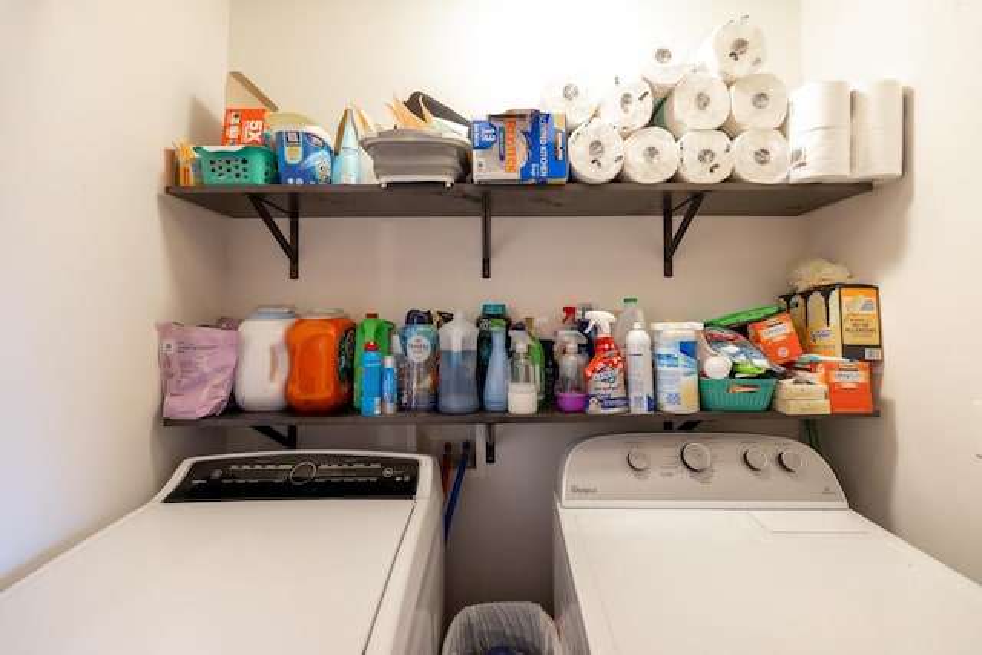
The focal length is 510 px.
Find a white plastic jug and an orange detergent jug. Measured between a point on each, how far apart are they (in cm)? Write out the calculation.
White plastic jug: pixel (264, 359), depth ≈ 145.7 cm
Orange detergent jug: pixel (321, 361), depth ≈ 143.7 cm
Offset in the image plane ≈ 16.8 cm
Depth offset = 145.7 - 143.7 = 2.0 cm
Distance = √(offset in the image plane² + depth offset²) = √(16.8² + 2.0²) = 16.9 cm
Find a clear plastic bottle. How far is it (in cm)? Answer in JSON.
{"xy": [458, 367], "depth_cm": 146.3}
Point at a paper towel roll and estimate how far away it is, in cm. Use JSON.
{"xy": [876, 131], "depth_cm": 132.3}
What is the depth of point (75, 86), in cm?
116.2
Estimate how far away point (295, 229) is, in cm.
168.0
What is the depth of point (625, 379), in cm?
140.8
